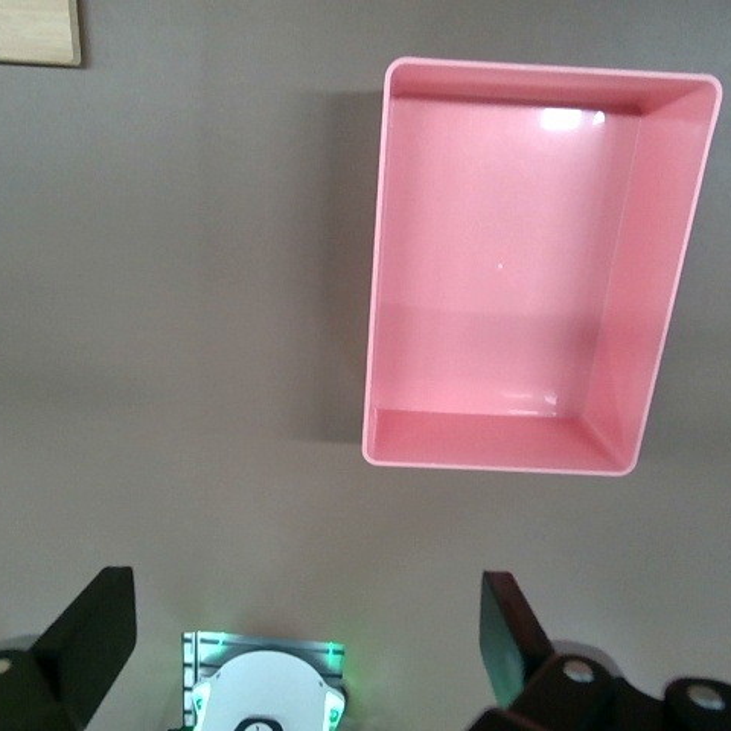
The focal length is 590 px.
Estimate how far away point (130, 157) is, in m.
0.527
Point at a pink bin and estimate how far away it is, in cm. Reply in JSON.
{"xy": [539, 186], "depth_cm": 52.8}
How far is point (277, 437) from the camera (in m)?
0.615
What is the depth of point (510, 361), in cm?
58.2
